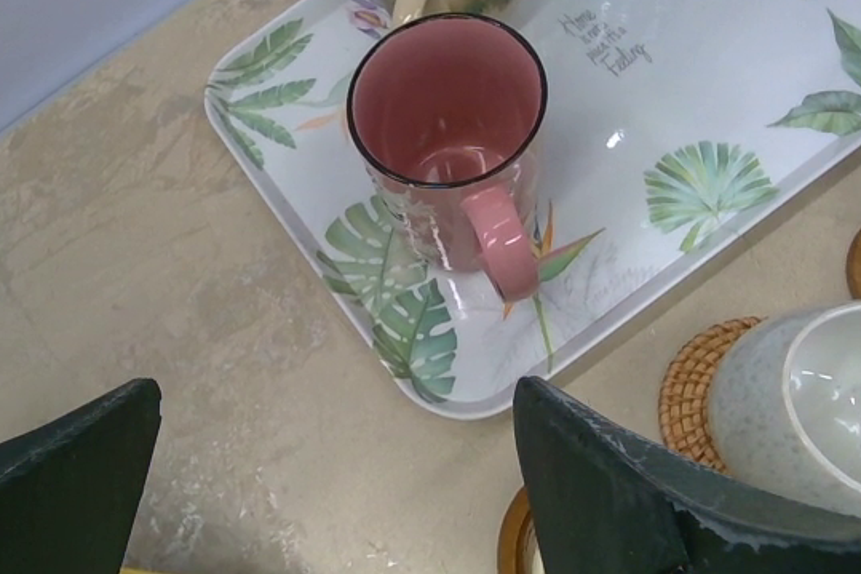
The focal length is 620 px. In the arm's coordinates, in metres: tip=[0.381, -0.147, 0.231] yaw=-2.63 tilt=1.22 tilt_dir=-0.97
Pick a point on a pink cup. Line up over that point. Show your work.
Pink cup: at (448, 91)
Where the gripper would land: (433, 473)
Gap right in the image ≈ 0.024 m
Gap up in the image ≈ 0.180 m
Image right, in the arm's axes = (cos(yaw), sin(yaw)) = (cos(-2.63), sin(-2.63)) = (-0.872, -0.490)
Image up, in the arm's axes = (-sin(yaw), cos(yaw)) = (0.490, -0.872)
Move = gap right × image right + gap up × image up = 0.024 × (-0.872, -0.490) + 0.180 × (0.490, -0.872) = (0.067, -0.169) m
Goal = tip + move = (0.381, -0.147) + (0.067, -0.169) = (0.448, -0.316) m
Length of the move = √(0.067² + (-0.169)²) = 0.182 m
Lined up already (within 0.02 m)? 0.182 ≥ 0.02, so no
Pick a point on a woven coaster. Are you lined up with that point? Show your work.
Woven coaster: at (689, 374)
Where the gripper would land: (433, 473)
Gap right in the image ≈ 0.138 m
Gap up in the image ≈ 0.046 m
Image right, in the arm's axes = (cos(yaw), sin(yaw)) = (cos(-2.63), sin(-2.63)) = (-0.872, -0.490)
Image up, in the arm's axes = (-sin(yaw), cos(yaw)) = (0.490, -0.872)
Move = gap right × image right + gap up × image up = 0.138 × (-0.872, -0.490) + 0.046 × (0.490, -0.872) = (-0.098, -0.108) m
Goal = tip + move = (0.381, -0.147) + (-0.098, -0.108) = (0.283, -0.255) m
Length of the move = √((-0.098)² + (-0.108)²) = 0.146 m
Lined up (within 0.02 m)? 0.146 ≥ 0.02, so no
